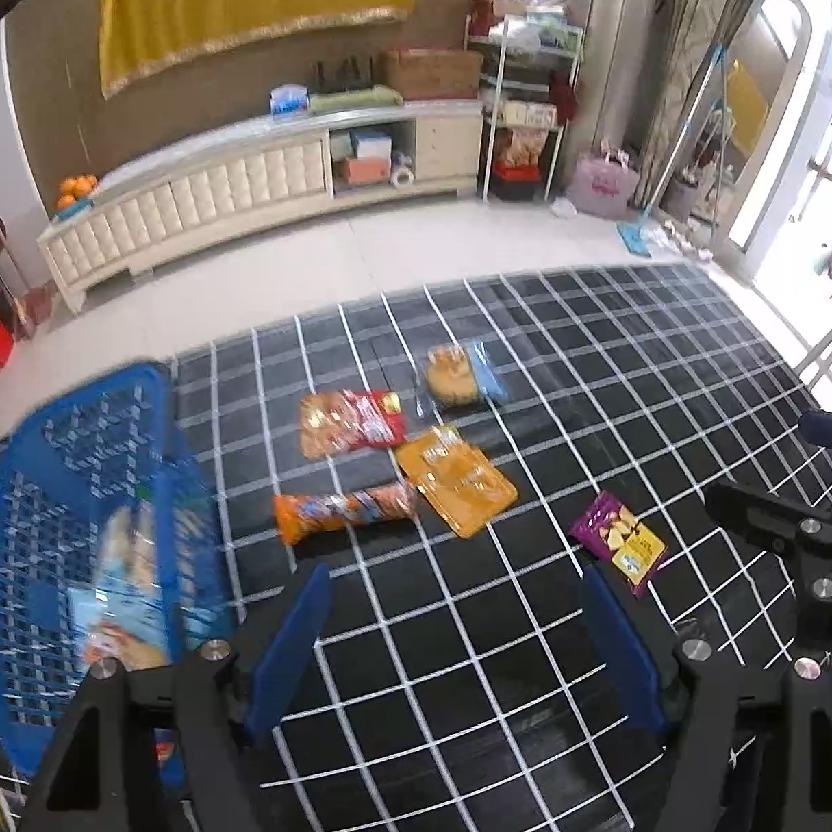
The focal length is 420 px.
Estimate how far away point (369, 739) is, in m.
0.227
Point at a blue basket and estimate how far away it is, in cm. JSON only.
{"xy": [105, 442], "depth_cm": 29.7}
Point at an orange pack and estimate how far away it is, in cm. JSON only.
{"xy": [452, 473], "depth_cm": 33.3}
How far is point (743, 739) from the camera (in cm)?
22.0
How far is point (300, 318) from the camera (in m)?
0.426
